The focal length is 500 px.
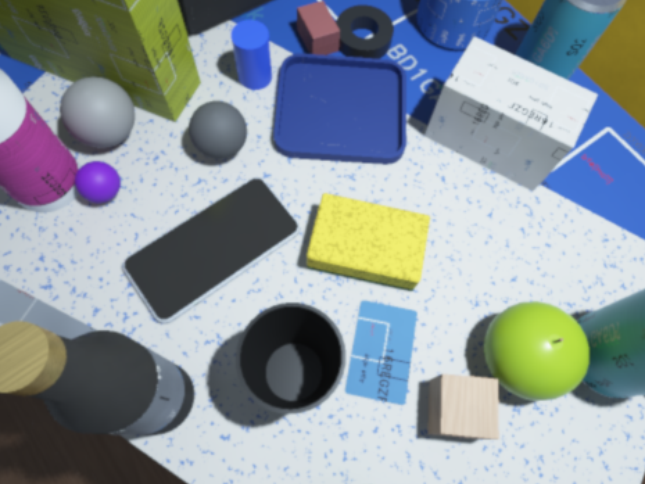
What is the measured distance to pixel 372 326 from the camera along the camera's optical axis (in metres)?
0.46

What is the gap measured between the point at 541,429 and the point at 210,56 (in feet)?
1.66

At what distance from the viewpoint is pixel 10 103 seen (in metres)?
0.38

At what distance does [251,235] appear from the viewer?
48.0 cm

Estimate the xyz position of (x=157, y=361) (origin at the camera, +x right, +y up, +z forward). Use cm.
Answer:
(-11.0, -8.0, 33.8)

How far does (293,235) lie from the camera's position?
482 millimetres

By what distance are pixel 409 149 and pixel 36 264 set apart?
38.1cm

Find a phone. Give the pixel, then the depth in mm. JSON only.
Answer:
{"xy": [210, 248], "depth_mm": 474}

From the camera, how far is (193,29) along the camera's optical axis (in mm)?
563

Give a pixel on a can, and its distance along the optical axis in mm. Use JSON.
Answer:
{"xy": [573, 17], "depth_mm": 465}

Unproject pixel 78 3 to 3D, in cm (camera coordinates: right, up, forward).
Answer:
(-19.9, 19.4, 41.3)

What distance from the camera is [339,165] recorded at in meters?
0.52

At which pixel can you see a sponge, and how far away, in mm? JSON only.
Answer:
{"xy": [368, 242], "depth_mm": 454}

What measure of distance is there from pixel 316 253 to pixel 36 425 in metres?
1.18

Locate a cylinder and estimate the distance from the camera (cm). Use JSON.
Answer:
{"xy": [251, 54], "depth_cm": 50.1}

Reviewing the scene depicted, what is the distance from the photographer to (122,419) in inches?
11.61

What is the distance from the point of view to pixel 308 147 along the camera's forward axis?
524mm

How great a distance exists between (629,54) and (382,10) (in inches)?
14.04
